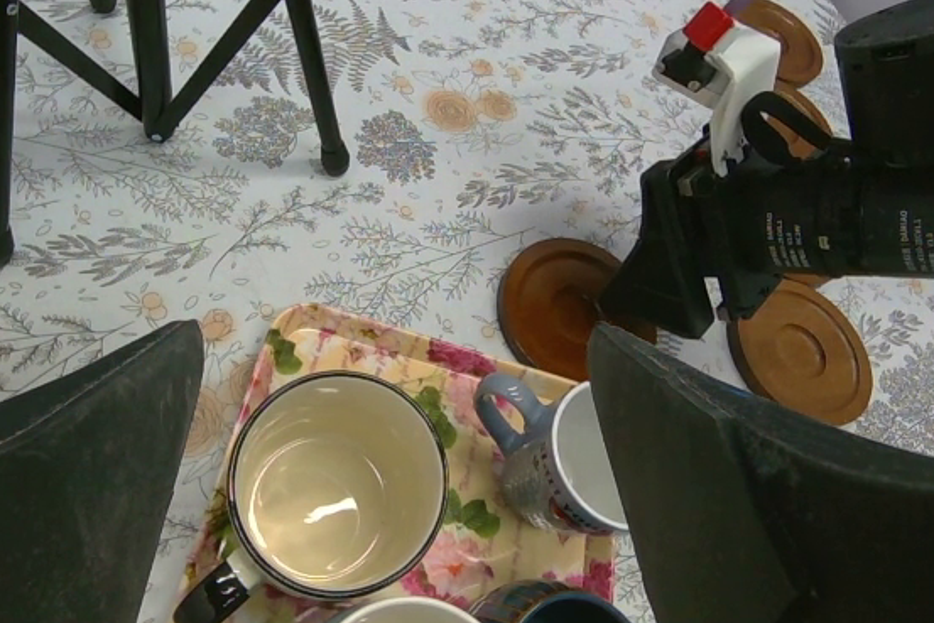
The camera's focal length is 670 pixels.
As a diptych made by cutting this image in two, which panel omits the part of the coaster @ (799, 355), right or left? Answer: left
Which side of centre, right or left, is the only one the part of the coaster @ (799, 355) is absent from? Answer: left
